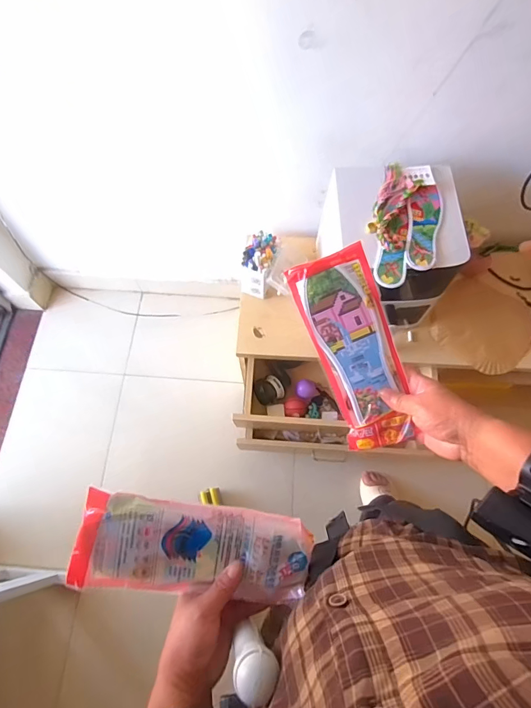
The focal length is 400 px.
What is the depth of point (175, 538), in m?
0.38
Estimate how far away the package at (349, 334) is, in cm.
45.1
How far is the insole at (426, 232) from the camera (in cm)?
73.9
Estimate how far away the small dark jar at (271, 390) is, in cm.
103.3
